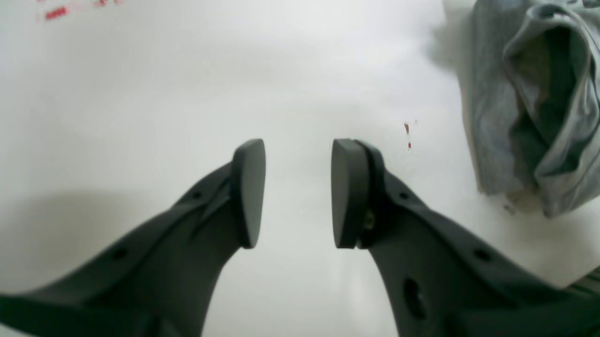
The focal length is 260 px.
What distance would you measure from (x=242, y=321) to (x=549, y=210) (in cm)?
30.3

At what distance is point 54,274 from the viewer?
22.3cm

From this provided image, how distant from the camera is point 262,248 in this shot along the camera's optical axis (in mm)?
230

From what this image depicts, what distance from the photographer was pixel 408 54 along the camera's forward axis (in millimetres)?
236

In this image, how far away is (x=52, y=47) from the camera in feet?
0.754

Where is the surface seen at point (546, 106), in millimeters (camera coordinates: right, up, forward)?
(221, 59, 230)

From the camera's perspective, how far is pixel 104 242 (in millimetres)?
226

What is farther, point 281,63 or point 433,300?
point 281,63

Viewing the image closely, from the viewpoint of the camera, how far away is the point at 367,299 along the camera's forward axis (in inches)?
8.97

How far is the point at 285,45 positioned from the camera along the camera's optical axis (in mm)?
235

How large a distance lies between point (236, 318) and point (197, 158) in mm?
148

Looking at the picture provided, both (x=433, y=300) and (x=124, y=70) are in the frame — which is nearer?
(x=433, y=300)

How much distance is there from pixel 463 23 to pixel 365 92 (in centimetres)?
11.3

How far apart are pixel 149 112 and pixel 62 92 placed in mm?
83

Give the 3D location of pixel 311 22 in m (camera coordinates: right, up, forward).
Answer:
(0.005, 0.138, 0.235)

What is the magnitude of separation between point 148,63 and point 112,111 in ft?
0.181

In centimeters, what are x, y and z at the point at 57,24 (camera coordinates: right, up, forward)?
(-23.1, 13.7, 23.2)

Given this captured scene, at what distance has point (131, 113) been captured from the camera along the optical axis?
0.231 metres

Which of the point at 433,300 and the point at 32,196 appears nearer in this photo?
the point at 433,300

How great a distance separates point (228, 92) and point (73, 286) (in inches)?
8.18

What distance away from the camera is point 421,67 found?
0.236 metres
